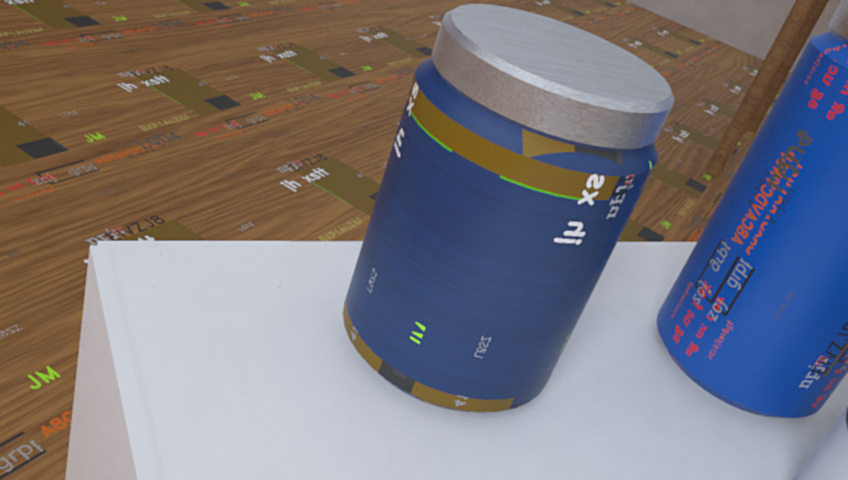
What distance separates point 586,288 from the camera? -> About 25.5 cm.
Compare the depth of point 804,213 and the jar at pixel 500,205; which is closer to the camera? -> The jar at pixel 500,205.
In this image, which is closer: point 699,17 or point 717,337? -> Point 717,337.
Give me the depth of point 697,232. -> About 124.0 cm.
